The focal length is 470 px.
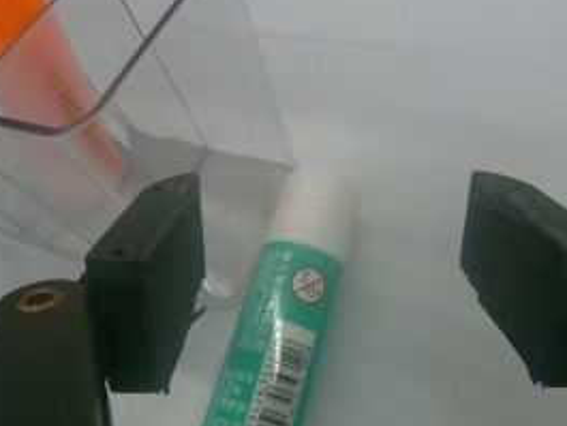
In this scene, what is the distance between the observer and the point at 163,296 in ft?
0.256

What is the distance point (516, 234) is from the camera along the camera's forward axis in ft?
0.261

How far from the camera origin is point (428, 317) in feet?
0.440

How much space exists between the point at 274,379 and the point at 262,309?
1.8 cm

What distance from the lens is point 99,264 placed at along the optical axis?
0.071 meters

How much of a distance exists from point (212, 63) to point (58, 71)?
0.145ft

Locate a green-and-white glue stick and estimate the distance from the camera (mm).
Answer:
(287, 347), 115 mm

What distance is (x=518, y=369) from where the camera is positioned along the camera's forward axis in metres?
0.121

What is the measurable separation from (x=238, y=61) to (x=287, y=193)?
0.138ft

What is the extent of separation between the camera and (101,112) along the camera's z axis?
0.080 meters

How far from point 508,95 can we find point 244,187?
0.104 m

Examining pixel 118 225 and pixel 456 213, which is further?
pixel 456 213

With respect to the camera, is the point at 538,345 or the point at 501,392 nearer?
the point at 538,345

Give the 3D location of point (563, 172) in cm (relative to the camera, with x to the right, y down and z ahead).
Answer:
(9.2, -1.3, 14.9)

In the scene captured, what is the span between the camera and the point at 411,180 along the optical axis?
160mm

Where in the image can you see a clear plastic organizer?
(170, 114)

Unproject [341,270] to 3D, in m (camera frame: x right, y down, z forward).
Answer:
(0.017, 0.016, 0.132)

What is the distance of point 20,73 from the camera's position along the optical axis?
11.1 cm

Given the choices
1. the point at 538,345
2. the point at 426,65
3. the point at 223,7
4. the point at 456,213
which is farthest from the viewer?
the point at 426,65
